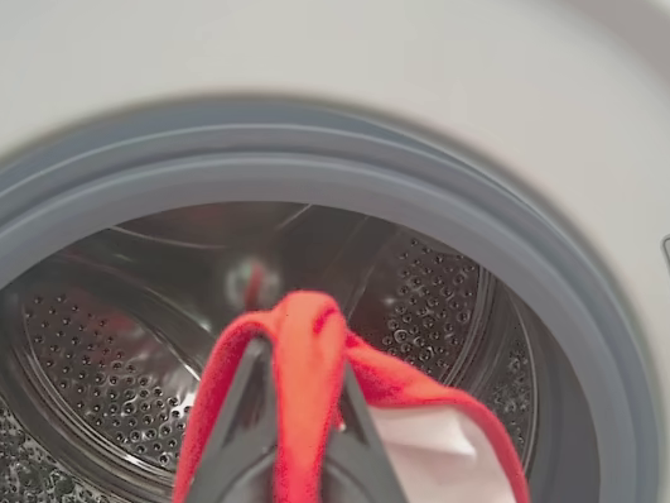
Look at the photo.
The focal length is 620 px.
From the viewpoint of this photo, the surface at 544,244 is 216 millimetres away.
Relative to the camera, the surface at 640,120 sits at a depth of 209 millimetres.
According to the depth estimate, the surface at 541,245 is 216 millimetres from the camera.
